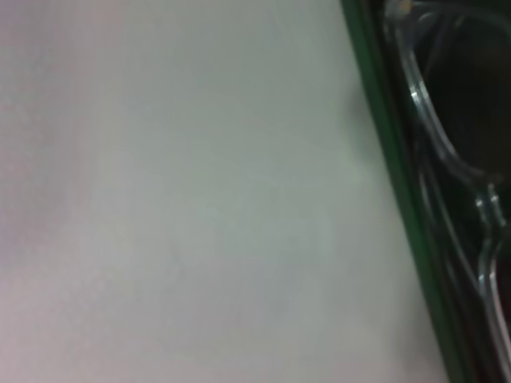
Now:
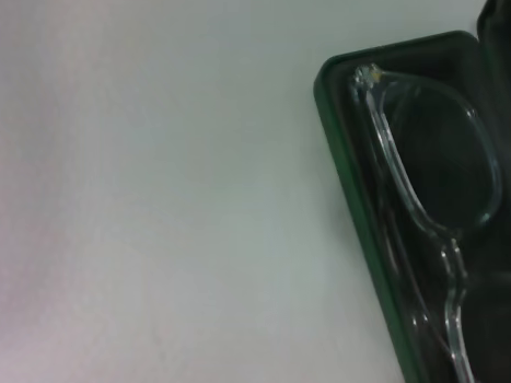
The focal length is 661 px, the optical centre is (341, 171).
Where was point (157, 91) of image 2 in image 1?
[157, 10]
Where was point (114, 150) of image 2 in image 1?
[113, 77]
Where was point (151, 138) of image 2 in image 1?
[153, 63]
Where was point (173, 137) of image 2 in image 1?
[177, 62]
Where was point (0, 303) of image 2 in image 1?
[0, 243]
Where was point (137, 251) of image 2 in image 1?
[143, 186]
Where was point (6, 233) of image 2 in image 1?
[1, 168]
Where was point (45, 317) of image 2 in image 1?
[48, 257]
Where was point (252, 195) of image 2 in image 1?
[264, 125]
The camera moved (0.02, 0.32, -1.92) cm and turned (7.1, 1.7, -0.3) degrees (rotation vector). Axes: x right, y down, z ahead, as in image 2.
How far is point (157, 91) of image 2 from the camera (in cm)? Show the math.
Same point in image 1: (157, 10)
Lens distortion: small
With the camera's turn undone = (157, 10) rotated by (-7.1, -1.7, 0.3) degrees = (141, 93)
Disparity in x = 141 - 157 = -16 px
Pixels from centre = 141 - 341 = -200 px
Depth = (focal length × move right - pixels from centre × move ahead) / disparity = (661 × 0.02 - (-200) × (-1.92)) / (-16) = (13.22 - 384) / (-16) = -370.78 / (-16) = 23.2 cm
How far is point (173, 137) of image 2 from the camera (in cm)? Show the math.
Same point in image 1: (177, 62)
Lens distortion: small
With the camera's turn undone = (177, 62) rotated by (-7.1, -1.7, 0.3) degrees = (159, 143)
Disparity in x = 159 - 173 = -14 px
Pixels from centre = 159 - 341 = -182 px
Depth = (focal length × move right - pixels from centre × move ahead) / disparity = (661 × 0.02 - (-182) × (-1.92)) / (-14) = (13.22 - 349.44) / (-14) = -336.22 / (-14) = 24.0 cm
